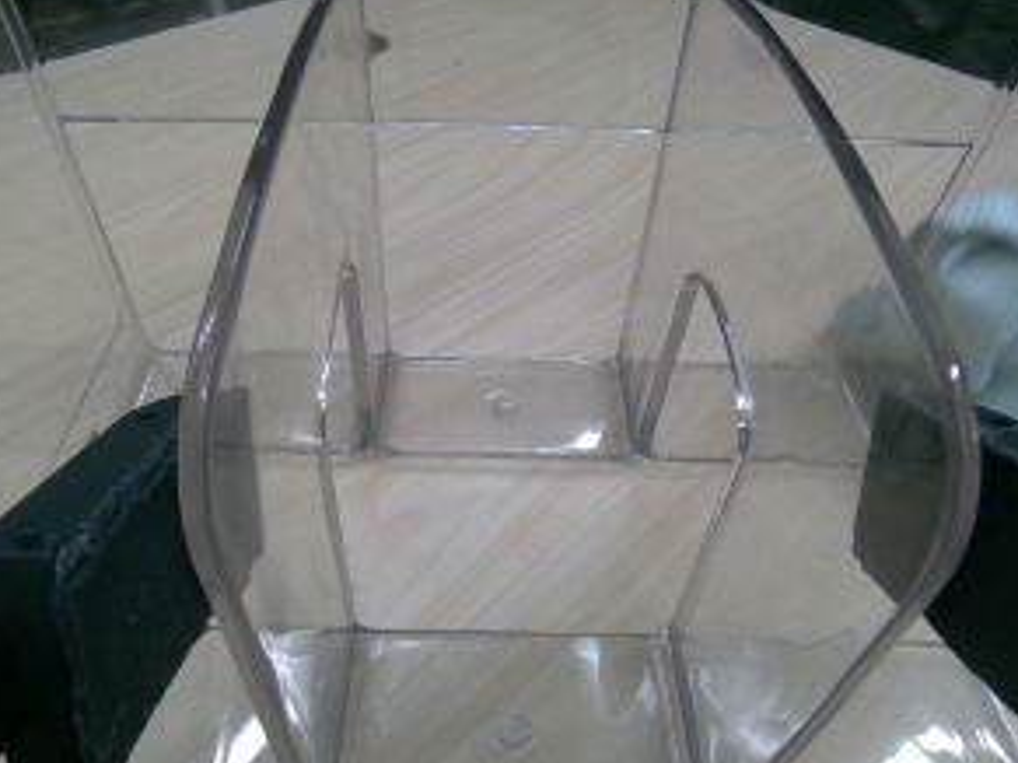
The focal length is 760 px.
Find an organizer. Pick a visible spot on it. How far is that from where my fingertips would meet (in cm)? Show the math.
Where the fingertips would meet: at (558, 418), depth ≈ 11.2 cm
Organizer: at (529, 432), depth ≈ 23.4 cm
Forward = object depth - fingertip depth = 23.4 - 11.2 = 12.2 cm
Right of the fingertips ≈ 0.3 cm
Down from the fingertips ≈ 1.2 cm
Total distance = √(forward² + right² + down²) = √(12.2² + 0.3² + 1.2²) = 12.3 cm
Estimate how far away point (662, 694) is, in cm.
17.9
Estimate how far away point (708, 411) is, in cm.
21.9
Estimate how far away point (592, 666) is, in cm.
18.3
